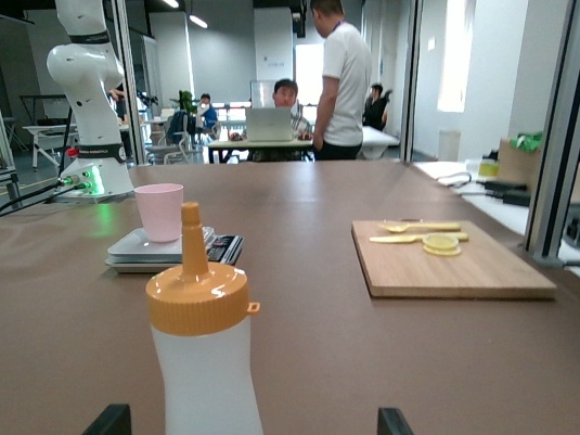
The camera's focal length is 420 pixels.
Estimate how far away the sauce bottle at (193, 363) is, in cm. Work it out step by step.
Actual span ~ 4.8 cm
Opposite edges: (160, 367), (250, 358)
Span in pixels = sqrt((250 - 160)**2 + (367 - 358)**2) = 90 px
Distance = focal length * actual span / span in pixels = 420 * 4.8 / 90 = 22.4 cm
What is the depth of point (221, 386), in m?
0.222
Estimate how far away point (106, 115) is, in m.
1.151
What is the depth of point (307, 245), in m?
0.772
